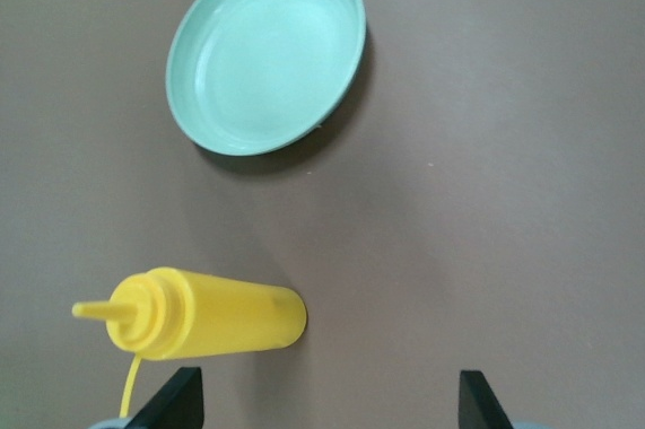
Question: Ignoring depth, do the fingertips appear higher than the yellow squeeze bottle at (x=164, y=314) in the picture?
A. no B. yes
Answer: A

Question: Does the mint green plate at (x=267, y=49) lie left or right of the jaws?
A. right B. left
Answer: B

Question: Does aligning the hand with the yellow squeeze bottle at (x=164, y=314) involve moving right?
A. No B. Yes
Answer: A

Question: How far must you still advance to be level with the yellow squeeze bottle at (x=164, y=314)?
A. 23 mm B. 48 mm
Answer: B

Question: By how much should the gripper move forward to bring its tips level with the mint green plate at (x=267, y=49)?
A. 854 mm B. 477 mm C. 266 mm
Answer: C

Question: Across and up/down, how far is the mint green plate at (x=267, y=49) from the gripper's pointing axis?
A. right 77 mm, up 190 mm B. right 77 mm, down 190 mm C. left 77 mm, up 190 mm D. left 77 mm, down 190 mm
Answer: C

